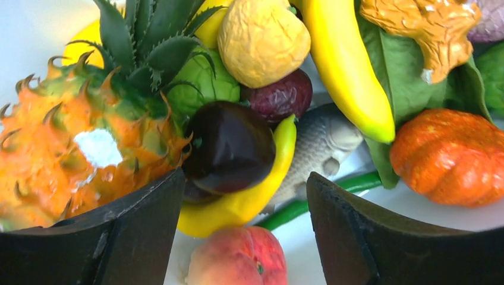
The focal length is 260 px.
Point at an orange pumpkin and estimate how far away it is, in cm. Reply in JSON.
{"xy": [447, 151], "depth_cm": 16.4}
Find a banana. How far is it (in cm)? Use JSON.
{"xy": [338, 50], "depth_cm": 16.8}
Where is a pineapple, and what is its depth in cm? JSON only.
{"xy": [93, 139], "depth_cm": 11.7}
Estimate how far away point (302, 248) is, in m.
0.264
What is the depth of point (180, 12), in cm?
13.5
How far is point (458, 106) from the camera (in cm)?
20.2
